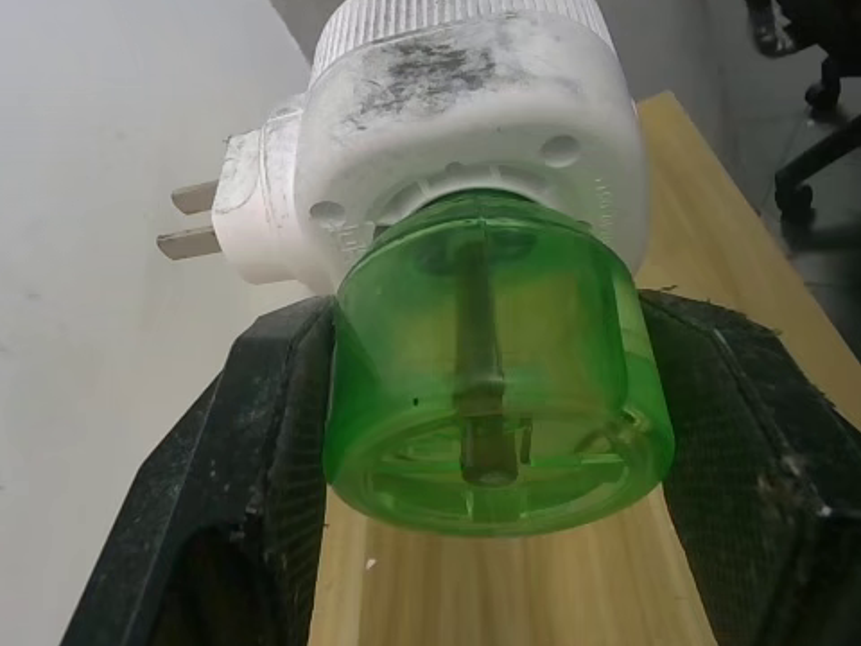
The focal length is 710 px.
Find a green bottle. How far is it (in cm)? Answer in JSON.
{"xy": [499, 404], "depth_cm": 7.1}
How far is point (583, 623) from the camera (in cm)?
25.6
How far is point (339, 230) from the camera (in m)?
0.099
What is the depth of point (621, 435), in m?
0.076
